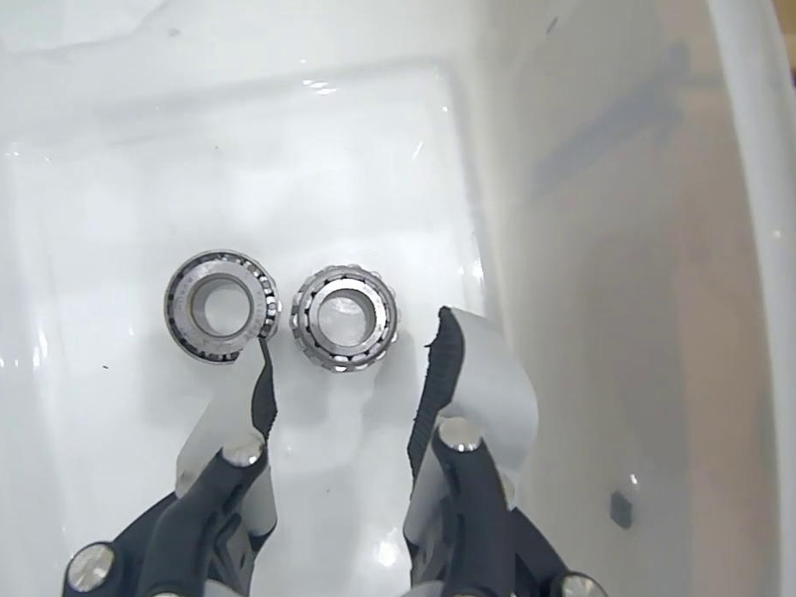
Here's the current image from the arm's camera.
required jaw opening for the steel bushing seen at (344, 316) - 4 centimetres
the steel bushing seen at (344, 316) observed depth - 15 centimetres
